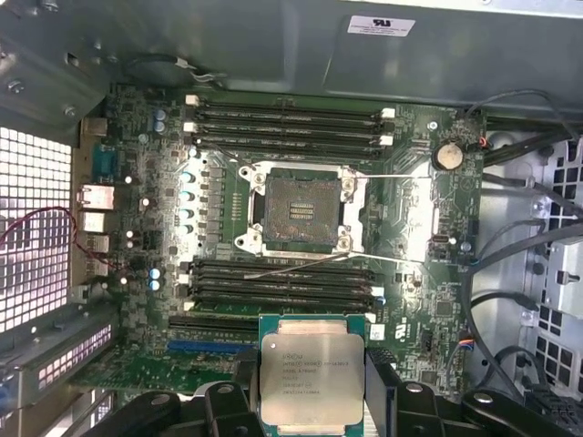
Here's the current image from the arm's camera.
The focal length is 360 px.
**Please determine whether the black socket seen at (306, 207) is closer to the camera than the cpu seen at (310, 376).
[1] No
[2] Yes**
[1] No

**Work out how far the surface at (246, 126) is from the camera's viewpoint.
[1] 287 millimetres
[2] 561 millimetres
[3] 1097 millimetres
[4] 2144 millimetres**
[1] 287 millimetres

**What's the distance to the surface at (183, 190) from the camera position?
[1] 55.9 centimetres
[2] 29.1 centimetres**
[2] 29.1 centimetres

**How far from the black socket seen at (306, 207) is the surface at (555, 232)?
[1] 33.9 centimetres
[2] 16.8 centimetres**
[2] 16.8 centimetres

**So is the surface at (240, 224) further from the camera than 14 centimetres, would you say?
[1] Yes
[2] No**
[1] Yes

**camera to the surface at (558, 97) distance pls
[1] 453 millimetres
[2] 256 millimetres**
[2] 256 millimetres

